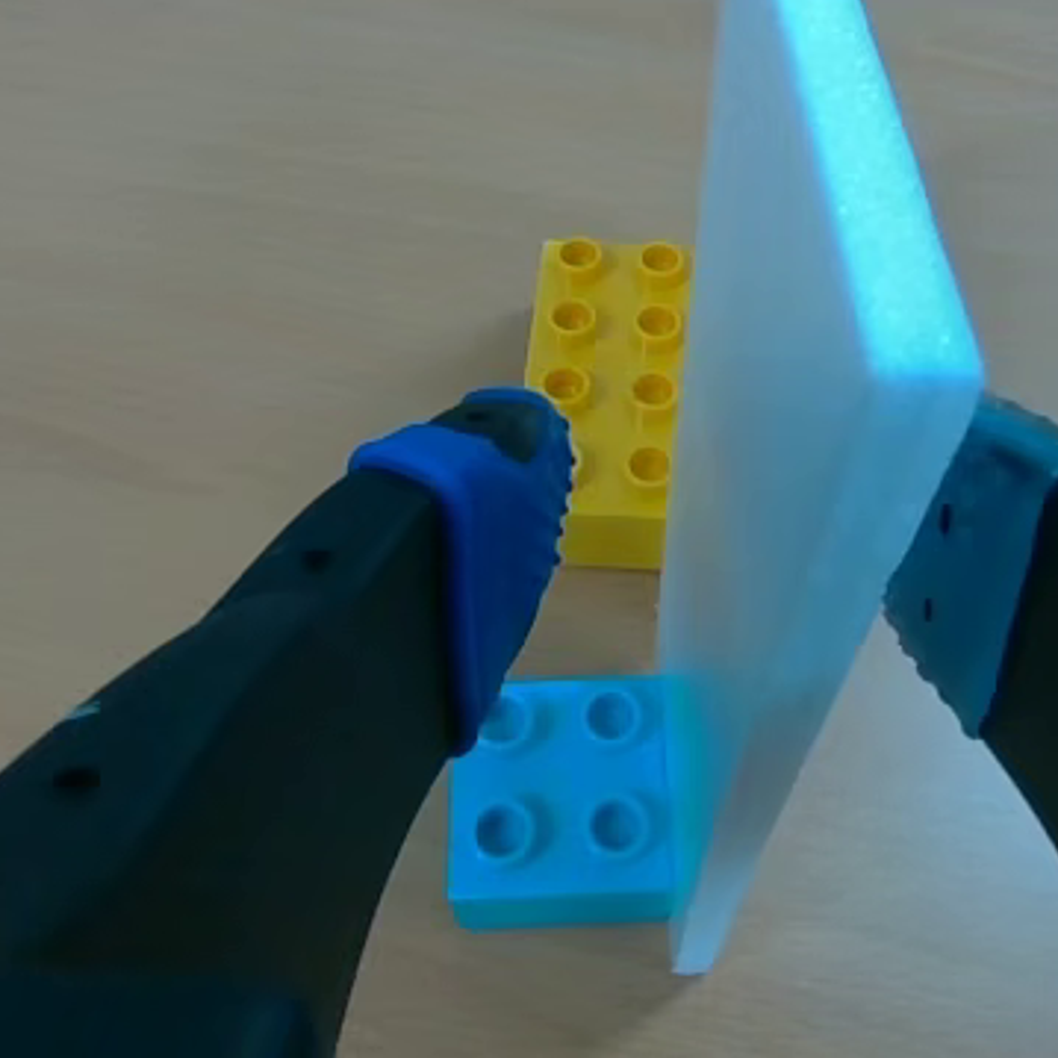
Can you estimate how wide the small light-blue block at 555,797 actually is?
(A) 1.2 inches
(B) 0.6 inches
A
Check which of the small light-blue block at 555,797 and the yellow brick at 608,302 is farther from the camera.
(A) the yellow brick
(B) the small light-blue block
A
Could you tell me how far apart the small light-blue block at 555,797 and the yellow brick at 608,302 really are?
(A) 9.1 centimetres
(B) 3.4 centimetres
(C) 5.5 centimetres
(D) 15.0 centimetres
A
